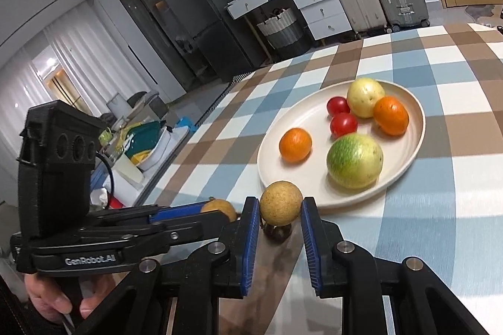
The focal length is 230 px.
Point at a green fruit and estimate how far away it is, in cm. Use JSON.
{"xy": [354, 158], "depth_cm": 17.7}
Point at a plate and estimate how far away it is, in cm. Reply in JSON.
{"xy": [308, 115], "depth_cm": 32.2}
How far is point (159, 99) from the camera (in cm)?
178.8
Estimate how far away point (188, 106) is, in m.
2.67
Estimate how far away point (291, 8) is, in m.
1.79
